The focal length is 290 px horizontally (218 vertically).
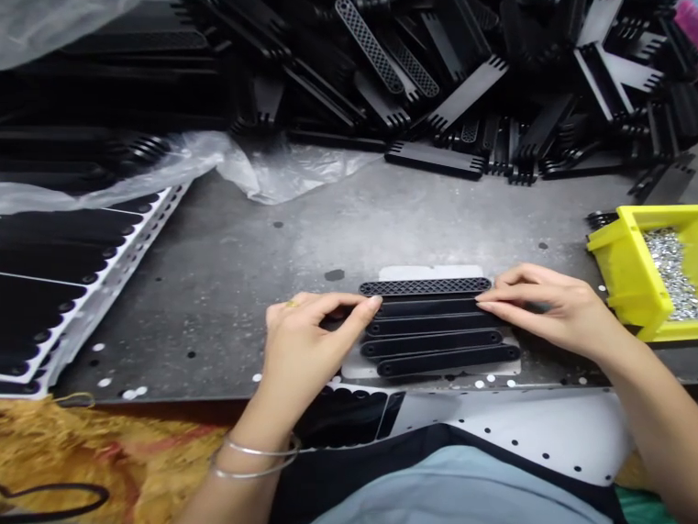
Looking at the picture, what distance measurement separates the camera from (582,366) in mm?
259

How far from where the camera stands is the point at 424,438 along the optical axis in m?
0.349

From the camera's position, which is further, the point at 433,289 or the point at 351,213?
the point at 351,213

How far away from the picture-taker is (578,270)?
298 millimetres

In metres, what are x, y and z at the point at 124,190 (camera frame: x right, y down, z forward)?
(-0.197, -0.086, 0.324)

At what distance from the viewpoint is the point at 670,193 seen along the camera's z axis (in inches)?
10.79

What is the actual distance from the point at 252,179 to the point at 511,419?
501 mm

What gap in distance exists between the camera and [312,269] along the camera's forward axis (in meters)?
0.352

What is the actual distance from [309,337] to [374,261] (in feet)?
0.446

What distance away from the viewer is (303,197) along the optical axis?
15.38 inches

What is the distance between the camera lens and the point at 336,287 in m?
0.340

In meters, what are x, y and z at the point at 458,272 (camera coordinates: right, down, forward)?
(0.127, 0.017, 0.320)

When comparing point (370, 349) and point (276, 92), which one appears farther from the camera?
point (276, 92)

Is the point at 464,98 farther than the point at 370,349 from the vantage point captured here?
Yes

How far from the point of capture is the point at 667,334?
0.222 meters

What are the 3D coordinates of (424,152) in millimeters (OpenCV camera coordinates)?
(99, -190, 368)

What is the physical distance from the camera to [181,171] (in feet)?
1.058

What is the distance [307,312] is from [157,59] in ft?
1.455

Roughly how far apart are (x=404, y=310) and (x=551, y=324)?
13.4 cm

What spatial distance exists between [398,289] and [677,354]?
1.075 feet

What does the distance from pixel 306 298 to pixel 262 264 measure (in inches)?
3.67

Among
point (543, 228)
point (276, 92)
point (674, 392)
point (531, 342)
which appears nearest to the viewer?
point (674, 392)

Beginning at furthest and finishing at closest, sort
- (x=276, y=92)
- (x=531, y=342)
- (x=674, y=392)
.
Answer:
(x=276, y=92) > (x=531, y=342) > (x=674, y=392)
